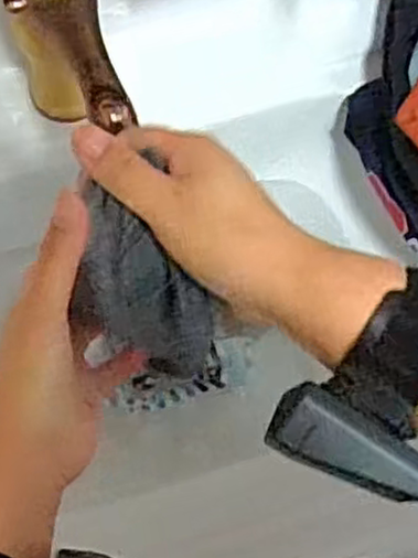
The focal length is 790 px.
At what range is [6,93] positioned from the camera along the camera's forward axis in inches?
23.95

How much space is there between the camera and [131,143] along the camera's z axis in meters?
0.388

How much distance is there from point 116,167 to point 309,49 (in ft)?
1.163

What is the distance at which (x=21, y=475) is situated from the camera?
1.079 ft

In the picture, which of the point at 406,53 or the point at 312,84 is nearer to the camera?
the point at 406,53

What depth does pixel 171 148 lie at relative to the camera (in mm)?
381

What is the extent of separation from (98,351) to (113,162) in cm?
11.7

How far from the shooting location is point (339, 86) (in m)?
0.671

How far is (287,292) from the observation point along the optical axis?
1.124 ft

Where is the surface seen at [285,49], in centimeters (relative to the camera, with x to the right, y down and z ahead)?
(6.2, -18.9, 66.5)

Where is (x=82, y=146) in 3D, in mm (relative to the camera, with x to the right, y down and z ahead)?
(-58, -61, 360)

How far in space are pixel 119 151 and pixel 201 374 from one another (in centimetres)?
34.6

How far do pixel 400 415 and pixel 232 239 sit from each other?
4.06 inches

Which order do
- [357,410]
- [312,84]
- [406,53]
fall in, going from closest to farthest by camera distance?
[357,410] → [406,53] → [312,84]

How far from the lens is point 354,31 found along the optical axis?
663 mm

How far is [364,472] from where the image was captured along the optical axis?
34.8 cm

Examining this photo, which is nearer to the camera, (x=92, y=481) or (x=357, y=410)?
(x=357, y=410)

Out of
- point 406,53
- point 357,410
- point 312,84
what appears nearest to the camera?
point 357,410

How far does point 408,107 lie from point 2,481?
0.401 m

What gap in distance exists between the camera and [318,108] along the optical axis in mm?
679

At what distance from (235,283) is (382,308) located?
0.208ft

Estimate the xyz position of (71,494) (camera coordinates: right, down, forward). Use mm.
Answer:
(-109, 170, 616)
